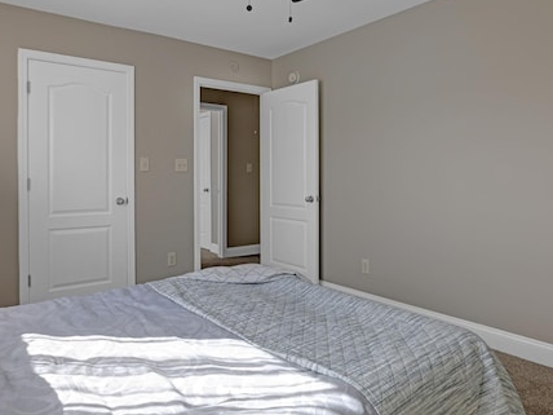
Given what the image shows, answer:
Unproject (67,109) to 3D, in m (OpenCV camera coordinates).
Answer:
(-1.71, -0.80, 3.48)

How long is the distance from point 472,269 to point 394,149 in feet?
3.60

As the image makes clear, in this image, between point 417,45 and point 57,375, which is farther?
point 417,45

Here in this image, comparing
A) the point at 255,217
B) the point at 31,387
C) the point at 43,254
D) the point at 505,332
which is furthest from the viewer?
the point at 255,217

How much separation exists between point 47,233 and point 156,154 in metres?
1.13

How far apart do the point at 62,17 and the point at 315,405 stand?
11.8 ft

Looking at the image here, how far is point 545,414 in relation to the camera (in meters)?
2.16

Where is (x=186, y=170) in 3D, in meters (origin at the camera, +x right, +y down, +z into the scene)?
(-0.87, -0.36, 4.15)

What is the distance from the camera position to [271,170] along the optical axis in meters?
4.58

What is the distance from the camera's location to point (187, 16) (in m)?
3.47

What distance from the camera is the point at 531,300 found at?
2.79 meters

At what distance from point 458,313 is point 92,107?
10.8ft

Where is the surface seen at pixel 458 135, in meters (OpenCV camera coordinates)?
(1.30, -0.52, 3.11)

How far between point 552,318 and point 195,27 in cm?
344

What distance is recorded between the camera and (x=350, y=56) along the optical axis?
12.6 feet

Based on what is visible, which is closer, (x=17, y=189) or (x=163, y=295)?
(x=163, y=295)

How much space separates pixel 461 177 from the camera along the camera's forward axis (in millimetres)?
3106

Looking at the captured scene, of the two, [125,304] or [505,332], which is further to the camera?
[505,332]

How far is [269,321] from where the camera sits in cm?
165

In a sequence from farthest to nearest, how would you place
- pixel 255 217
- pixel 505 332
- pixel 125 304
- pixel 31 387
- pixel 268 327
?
pixel 255 217, pixel 505 332, pixel 125 304, pixel 268 327, pixel 31 387

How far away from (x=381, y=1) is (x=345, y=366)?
2858 mm

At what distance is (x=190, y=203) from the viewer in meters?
4.19

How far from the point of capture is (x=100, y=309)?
180 cm
